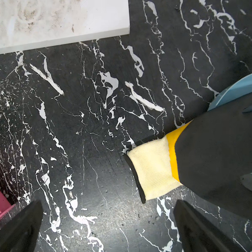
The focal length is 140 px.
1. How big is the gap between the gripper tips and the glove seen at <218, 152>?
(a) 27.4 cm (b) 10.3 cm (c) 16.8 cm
(c) 16.8 cm
